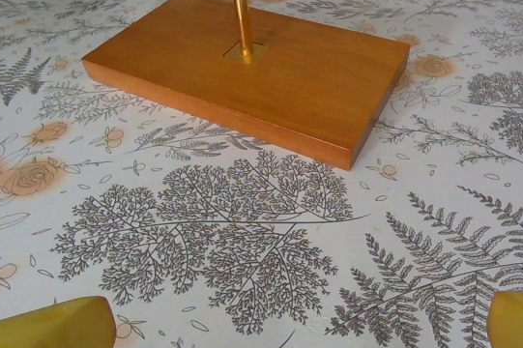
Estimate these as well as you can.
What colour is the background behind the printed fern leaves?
White

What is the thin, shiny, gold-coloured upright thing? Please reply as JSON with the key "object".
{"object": "metal rod"}

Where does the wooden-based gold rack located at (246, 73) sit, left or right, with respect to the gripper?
Left.

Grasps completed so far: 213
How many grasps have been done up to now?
213 grasps

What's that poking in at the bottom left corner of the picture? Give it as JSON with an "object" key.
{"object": "gripper finger"}

